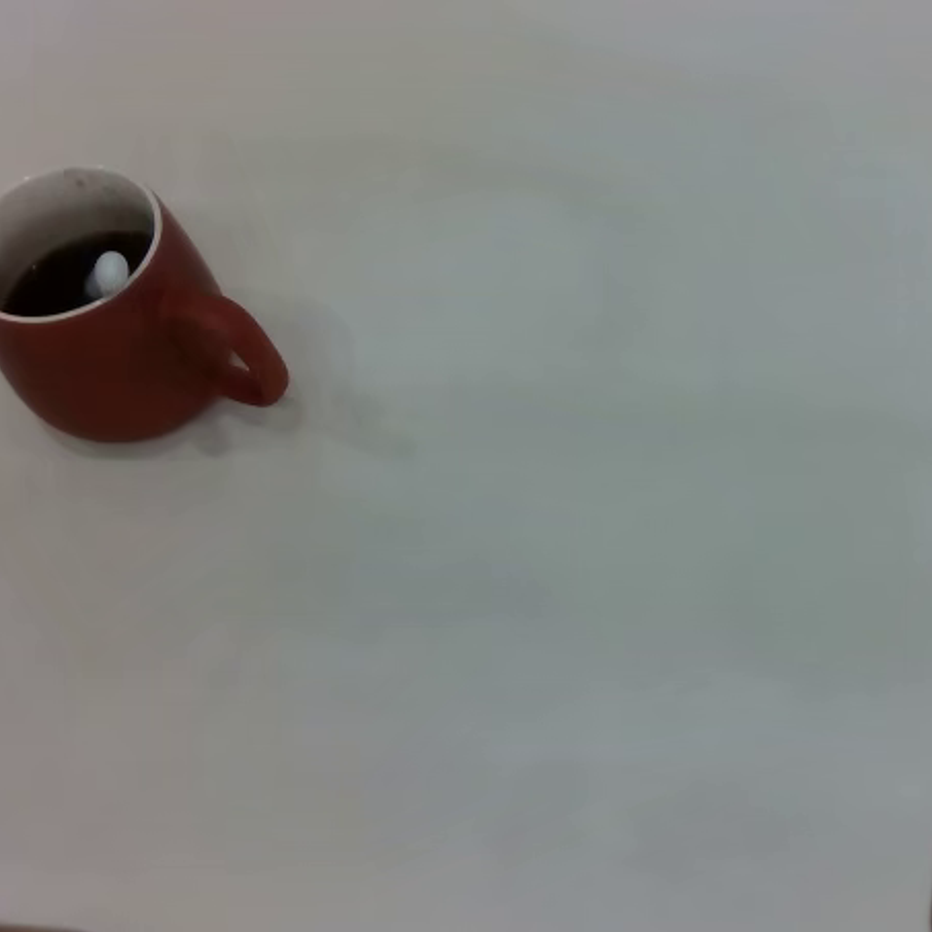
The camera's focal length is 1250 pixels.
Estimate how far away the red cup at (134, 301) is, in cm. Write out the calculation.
Real size ≈ 9.7 cm
Opposite edges: (19, 393), (198, 252)
Size in the image = √((198 − 19)² + (393 − 252)²) = 228 px
Distance = focal length × real size / size in the image = 1250 × 9.7 / 228 = 53.2 cm
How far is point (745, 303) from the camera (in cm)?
59.5
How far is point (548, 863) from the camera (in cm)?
46.8
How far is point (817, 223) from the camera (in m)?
0.620
